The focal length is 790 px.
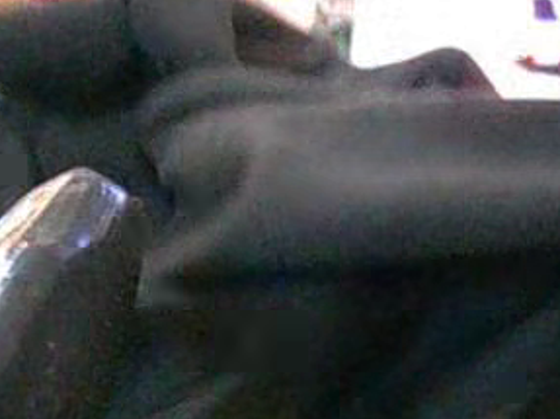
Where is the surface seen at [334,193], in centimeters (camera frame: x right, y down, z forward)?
(0.7, -0.2, 10.1)

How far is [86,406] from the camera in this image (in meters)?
0.08

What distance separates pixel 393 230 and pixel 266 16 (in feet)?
0.41

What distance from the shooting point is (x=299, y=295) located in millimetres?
107

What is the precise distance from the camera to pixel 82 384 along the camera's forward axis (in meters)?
0.08

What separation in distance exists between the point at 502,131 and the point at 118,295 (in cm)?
5.3

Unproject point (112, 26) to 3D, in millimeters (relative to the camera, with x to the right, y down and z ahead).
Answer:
(-43, -48, 211)

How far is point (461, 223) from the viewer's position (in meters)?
0.10

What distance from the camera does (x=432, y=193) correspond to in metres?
0.10

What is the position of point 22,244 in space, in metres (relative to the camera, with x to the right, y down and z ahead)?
(-0.024, 0.003, 0.078)

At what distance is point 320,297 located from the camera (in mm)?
107

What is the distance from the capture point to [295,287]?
0.351ft

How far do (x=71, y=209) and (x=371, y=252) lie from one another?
0.119 ft

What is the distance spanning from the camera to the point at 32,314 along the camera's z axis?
2.73 inches

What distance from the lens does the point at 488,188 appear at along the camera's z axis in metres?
0.10
